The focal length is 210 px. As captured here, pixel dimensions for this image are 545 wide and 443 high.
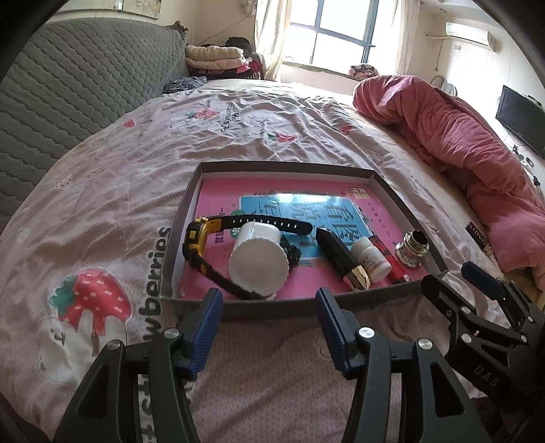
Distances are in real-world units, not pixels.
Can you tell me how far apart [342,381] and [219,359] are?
106mm

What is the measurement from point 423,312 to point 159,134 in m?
0.617

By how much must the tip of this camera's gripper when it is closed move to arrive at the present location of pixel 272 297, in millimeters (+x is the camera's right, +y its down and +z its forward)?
(2, 14, 38)

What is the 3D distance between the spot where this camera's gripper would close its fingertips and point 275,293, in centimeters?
4.2

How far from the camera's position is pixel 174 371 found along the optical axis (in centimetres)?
5.6

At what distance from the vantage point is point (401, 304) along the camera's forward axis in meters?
0.193

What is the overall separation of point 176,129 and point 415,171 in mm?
678

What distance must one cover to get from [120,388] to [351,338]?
89mm

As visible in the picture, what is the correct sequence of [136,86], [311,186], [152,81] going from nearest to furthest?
1. [311,186]
2. [136,86]
3. [152,81]

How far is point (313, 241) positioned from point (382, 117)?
89.3 centimetres

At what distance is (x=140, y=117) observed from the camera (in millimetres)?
496

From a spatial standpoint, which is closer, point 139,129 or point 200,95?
point 139,129

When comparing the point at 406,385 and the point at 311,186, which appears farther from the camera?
the point at 311,186

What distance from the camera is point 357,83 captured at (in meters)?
2.145

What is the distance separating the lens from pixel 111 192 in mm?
257

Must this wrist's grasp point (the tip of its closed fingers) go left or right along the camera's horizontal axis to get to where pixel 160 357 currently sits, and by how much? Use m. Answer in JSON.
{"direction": "left", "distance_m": 0.039}

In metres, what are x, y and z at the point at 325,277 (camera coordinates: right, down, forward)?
(0.056, 0.039, 0.205)

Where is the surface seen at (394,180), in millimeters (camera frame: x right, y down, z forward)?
(277, -130, 397)

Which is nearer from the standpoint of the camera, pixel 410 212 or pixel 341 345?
pixel 341 345

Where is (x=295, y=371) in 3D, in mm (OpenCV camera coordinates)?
(21, 110, 147)

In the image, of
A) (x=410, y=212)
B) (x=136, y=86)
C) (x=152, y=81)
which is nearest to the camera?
(x=410, y=212)

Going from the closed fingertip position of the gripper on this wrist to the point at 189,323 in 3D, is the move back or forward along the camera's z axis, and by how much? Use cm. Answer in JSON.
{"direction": "back", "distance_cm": 4.8}

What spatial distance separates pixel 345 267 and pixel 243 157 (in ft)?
0.929

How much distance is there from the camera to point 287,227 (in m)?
0.237

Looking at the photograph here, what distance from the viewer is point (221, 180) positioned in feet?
1.004

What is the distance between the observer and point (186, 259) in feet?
0.601

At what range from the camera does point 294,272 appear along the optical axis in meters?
0.206
